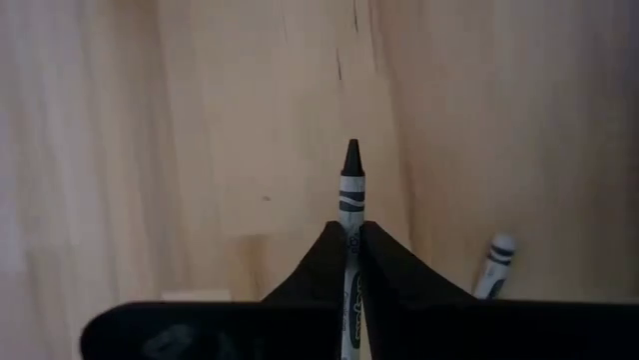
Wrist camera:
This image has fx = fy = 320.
Input: What is the true 3D distance from the point at [209, 128] to the silvery-grey crayon at [350, 195]?
Output: Roughly 9.7 cm.
Input: Compute the depth of the point at [283, 179] in camera coordinates.
Output: Roughly 15.4 cm.
Input: Camera distance of the silvery-grey crayon at [350, 195]?
Output: Roughly 9.8 cm.
Input: What's the as-the-crow-flies distance from the point at [413, 242] to the point at [265, 264]?
Output: Roughly 7.1 cm.
